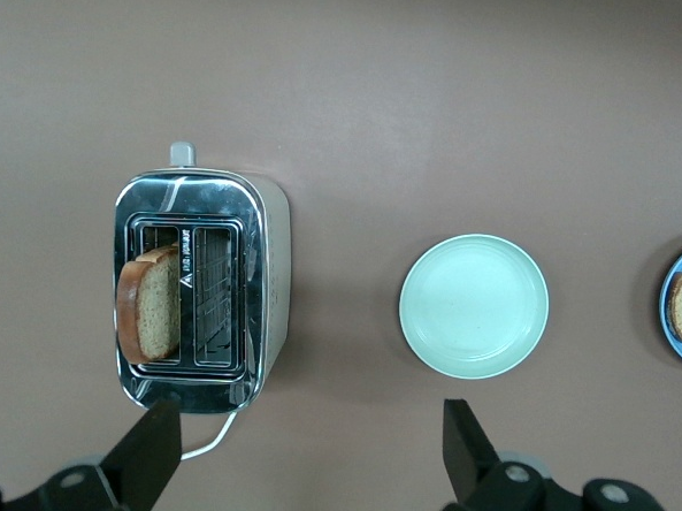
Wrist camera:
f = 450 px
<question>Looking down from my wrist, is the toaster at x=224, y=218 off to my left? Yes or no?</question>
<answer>yes</answer>
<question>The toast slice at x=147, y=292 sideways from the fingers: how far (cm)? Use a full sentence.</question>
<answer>To be in line with the toast slice at x=147, y=292, the fingertips should slide 16.9 cm to the left.</answer>
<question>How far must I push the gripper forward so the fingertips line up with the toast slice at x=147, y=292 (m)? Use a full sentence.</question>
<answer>The toast slice at x=147, y=292 lies ahead of the gripper tips, along the gripper axis, by 0.245 m.</answer>
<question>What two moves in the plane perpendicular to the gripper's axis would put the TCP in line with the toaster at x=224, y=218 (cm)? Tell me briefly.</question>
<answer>You'd move 10.2 cm to the left and 6.0 cm up.</answer>
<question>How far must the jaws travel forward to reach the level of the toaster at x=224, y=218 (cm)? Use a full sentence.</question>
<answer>Along where the gripper points, the separation between its tips and the toaster at x=224, y=218 is 26.8 cm.</answer>
